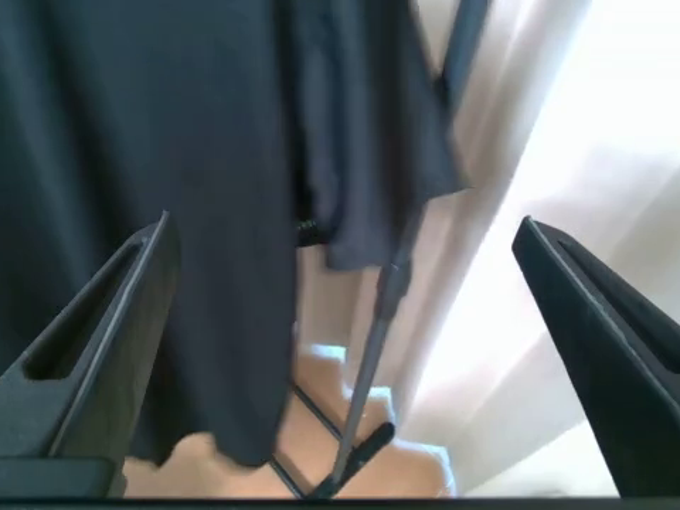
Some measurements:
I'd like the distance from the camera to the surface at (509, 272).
roughly 65.0 cm
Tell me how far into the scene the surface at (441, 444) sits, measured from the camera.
roughly 114.5 cm
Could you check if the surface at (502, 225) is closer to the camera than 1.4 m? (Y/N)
Y
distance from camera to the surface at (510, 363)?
roughly 80.5 cm
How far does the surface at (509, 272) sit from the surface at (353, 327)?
roughly 55.0 cm
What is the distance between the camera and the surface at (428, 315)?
roughly 84.7 cm
